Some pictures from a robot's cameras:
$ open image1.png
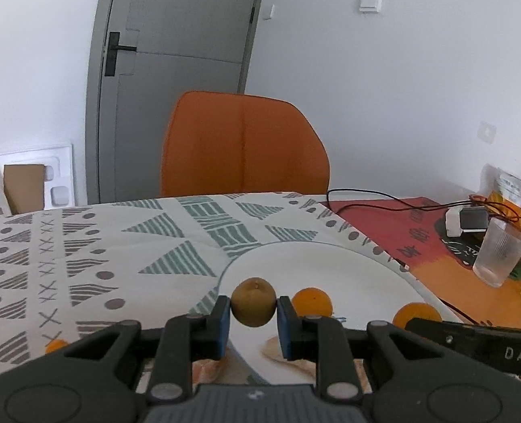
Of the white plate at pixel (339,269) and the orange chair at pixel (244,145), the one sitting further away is the orange chair.
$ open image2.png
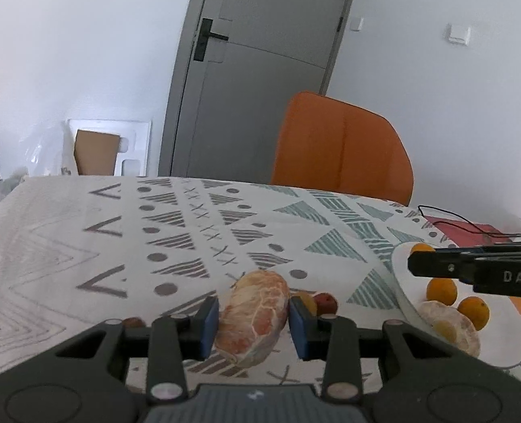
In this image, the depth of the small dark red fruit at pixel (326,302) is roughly 9 inches.
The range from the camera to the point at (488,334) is 10 inches.
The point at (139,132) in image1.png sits 58 inches from the camera.
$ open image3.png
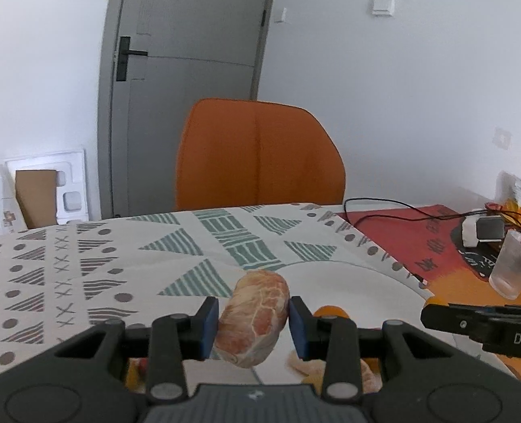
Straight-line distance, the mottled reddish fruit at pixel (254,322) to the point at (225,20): 66 inches.
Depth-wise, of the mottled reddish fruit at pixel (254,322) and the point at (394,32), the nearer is the mottled reddish fruit at pixel (254,322).
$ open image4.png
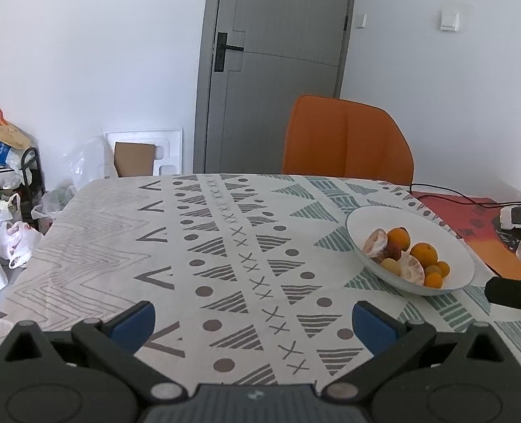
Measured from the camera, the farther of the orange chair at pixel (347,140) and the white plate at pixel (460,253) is the orange chair.
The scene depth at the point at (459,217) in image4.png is 24 inches.
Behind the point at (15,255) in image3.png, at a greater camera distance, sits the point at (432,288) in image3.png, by 4 inches.
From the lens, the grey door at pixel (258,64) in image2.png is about 58 inches away.
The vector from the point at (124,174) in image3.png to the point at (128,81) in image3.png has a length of 20 inches.
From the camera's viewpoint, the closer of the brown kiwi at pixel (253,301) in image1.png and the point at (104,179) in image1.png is the brown kiwi at pixel (253,301) in image1.png.
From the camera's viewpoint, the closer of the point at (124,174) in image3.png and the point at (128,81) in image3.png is the point at (128,81) in image3.png.
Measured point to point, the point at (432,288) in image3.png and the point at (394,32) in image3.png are 35 inches apart.
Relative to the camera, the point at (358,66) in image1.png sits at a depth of 38 inches.
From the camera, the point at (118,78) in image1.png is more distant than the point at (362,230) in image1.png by 31 inches.
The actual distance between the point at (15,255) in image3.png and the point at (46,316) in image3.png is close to 5 inches.
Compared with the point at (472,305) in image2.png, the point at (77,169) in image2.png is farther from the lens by 43 inches.
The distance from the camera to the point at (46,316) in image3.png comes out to 8 inches.
